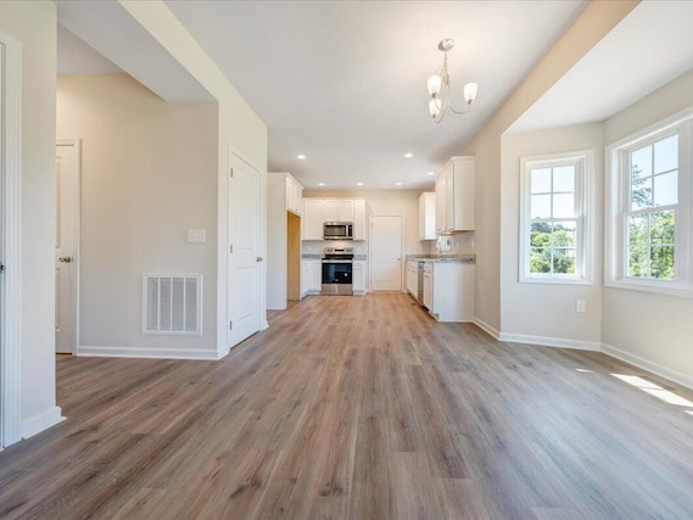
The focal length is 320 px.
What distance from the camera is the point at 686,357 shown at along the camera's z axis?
2224 millimetres

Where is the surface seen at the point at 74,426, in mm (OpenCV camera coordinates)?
(-1471, 907, 1785)

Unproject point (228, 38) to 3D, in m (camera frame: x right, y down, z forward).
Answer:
(-0.89, -1.67, 2.43)

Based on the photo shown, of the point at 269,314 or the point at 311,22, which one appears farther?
the point at 269,314

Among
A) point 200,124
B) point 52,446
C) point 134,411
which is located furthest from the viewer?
point 200,124

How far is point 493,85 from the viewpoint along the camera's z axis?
2992 millimetres

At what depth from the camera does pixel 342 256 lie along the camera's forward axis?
750 centimetres

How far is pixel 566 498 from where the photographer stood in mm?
1182

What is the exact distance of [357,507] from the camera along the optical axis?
3.83 ft

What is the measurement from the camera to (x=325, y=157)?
531 centimetres

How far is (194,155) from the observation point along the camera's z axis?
2929 millimetres

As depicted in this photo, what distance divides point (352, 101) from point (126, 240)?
8.47 ft

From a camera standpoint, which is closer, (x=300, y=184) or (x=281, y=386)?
(x=281, y=386)

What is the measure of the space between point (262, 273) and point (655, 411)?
3732 millimetres

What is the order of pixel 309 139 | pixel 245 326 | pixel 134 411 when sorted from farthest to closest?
pixel 309 139 > pixel 245 326 > pixel 134 411

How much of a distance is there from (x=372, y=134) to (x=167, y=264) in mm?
2927

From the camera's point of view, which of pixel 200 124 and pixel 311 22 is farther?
pixel 200 124

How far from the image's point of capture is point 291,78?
2.95 m

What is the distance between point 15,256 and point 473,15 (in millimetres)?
3013

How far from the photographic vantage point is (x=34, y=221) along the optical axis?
5.71ft

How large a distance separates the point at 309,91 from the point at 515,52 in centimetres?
186

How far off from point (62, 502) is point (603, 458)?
2264 millimetres

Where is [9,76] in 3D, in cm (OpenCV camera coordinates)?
(-162, -89, 159)
